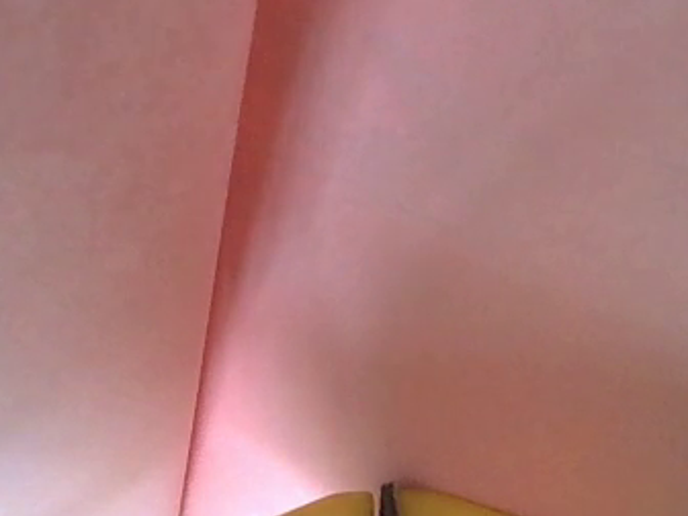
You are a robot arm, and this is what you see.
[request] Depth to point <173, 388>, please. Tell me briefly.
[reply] 0.107 meters, roughly.
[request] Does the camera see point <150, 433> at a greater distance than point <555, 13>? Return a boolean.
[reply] true
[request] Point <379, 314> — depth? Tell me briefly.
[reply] Depth: 0.081 meters.
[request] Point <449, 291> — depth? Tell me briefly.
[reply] 0.075 meters, roughly.
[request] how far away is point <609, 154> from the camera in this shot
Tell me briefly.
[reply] Estimated at 0.061 meters.
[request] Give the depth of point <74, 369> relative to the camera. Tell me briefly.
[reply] Looks like 0.093 meters.
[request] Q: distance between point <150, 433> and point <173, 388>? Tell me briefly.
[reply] About 0.008 meters.
